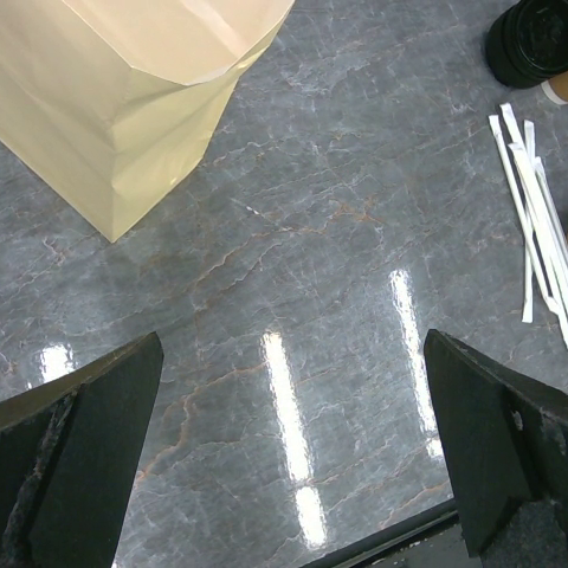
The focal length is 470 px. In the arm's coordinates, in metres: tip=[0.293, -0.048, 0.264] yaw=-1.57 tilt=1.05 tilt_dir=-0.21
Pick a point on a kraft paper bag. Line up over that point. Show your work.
Kraft paper bag: pixel (107, 94)
Spot straight below the gripper: (191, 346)
Gap right in the image ≈ -0.059 m
Gap up in the image ≈ 0.075 m
Image right, in the arm's axes = (cos(yaw), sin(yaw)) = (cos(-1.57), sin(-1.57)) = (0.001, -1.000)
Image up, in the arm's axes = (-sin(yaw), cos(yaw)) = (1.000, 0.001)
Move = gap right × image right + gap up × image up = -0.059 × (0.001, -1.000) + 0.075 × (1.000, 0.001) = (0.075, 0.059) m
Goal = tip + move = (0.293, -0.048) + (0.075, 0.059) = (0.368, 0.011) m
Length of the move = √(0.075² + 0.059²) = 0.095 m
Lined up already (within 0.02 m)? 0.095 ≥ 0.02, so no
